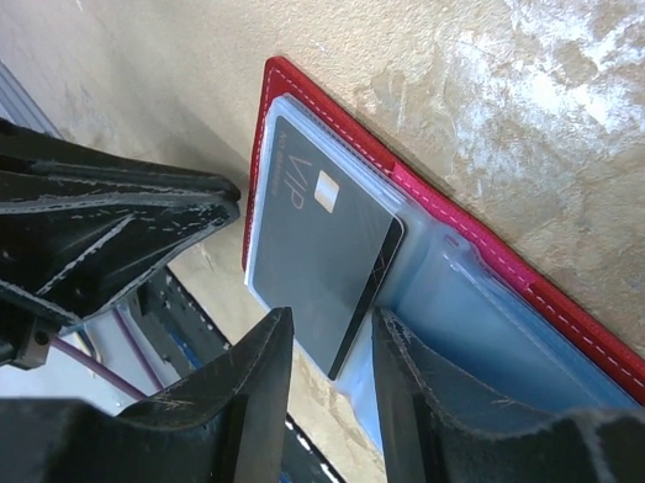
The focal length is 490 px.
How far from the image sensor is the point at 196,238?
0.186 metres

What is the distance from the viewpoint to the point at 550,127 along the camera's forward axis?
9.2 cm

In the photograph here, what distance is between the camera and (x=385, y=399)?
0.363 ft

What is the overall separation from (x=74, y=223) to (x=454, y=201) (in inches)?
5.18

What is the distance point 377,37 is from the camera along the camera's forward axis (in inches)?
4.62

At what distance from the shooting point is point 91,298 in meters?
0.195

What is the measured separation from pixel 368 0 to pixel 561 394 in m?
0.099

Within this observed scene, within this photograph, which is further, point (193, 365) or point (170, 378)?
point (170, 378)

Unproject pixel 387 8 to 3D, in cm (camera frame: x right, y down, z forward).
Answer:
(1.5, -5.4, 11.2)

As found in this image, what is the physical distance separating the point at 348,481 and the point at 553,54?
0.684 feet

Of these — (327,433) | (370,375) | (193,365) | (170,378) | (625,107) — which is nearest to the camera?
(625,107)

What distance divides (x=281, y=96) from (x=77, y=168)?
0.076 meters

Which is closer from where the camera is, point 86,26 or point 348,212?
point 348,212

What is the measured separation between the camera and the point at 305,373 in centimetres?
22.1

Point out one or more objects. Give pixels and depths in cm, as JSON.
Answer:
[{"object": "holder", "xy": [522, 290], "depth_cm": 10.5}]

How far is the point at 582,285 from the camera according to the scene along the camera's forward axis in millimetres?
99

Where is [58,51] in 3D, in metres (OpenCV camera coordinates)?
(-0.178, -0.128, 0.333)

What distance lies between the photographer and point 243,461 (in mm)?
74
